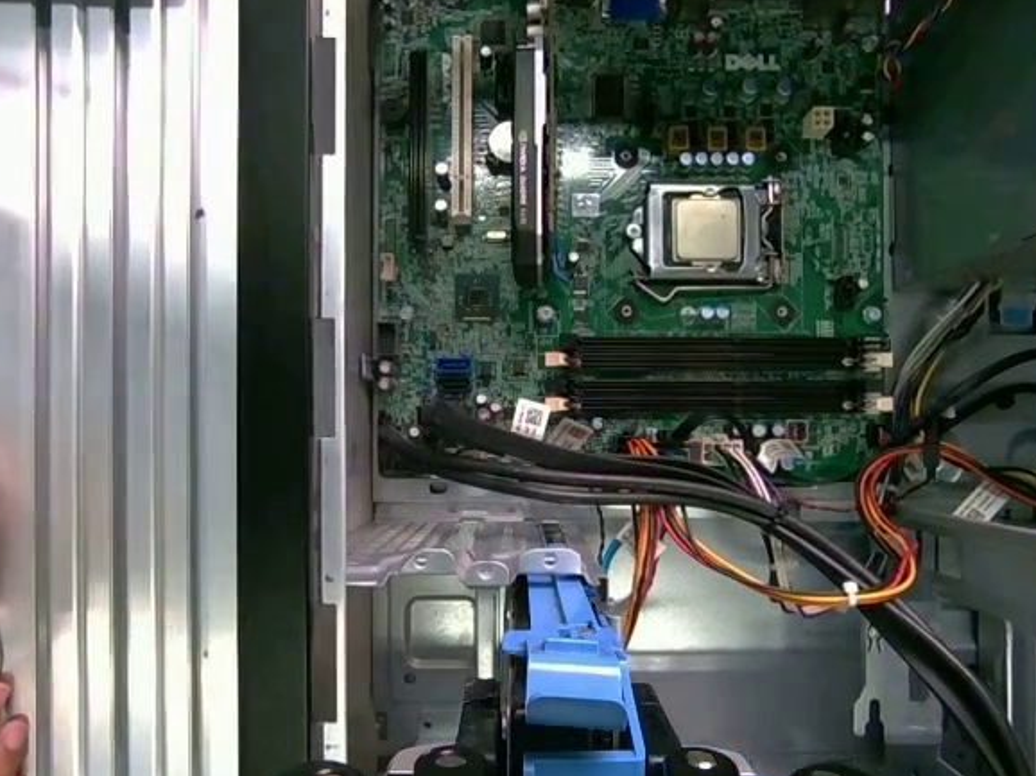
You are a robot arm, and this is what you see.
Query: Stitching this image onto the right end of a panorama, would the square chip socket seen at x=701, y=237 sit nearer the stitch line than the far edge?
Result: no
Query: Which side edge, left or right, would the square chip socket leave the frame through if it took the longest horizontal path out?
Result: left
